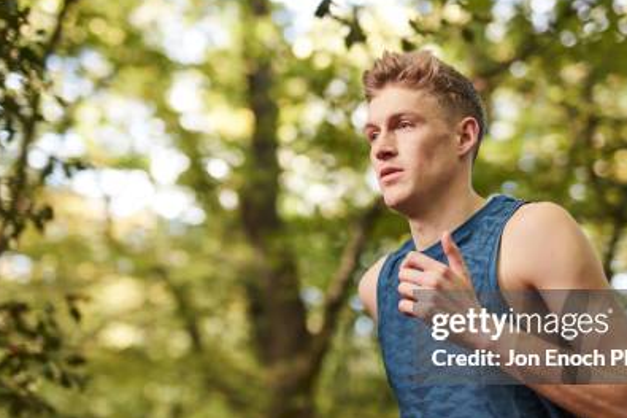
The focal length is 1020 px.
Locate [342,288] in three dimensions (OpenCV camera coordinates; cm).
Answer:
(21, 58, 747)

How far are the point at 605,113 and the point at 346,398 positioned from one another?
525 centimetres

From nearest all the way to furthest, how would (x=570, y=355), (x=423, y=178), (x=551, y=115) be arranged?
(x=570, y=355)
(x=423, y=178)
(x=551, y=115)

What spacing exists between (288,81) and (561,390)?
307 inches

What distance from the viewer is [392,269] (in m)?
2.64

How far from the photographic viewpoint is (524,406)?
7.21 feet

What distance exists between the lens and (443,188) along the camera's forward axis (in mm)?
2476

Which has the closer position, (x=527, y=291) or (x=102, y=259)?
(x=527, y=291)

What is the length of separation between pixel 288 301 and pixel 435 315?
9.59 metres

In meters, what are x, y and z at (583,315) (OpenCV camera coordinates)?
(0.56, 0.22, 2.10)

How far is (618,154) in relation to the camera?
723cm

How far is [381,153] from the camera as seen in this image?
2.49 meters

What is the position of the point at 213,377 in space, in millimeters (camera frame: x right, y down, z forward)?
(-1088, 1831, 11050)

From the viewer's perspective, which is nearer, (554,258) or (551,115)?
(554,258)

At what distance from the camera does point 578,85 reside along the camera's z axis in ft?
24.9

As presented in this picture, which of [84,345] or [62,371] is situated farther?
[84,345]

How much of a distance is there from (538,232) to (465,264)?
0.19 m

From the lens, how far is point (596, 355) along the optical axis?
6.77 ft

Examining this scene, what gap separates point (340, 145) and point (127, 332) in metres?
7.58

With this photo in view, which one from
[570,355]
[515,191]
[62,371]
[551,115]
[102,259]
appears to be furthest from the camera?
[102,259]

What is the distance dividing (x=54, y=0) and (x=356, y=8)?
7024mm

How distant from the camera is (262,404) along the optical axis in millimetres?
10773

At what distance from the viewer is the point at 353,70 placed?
26.0 feet
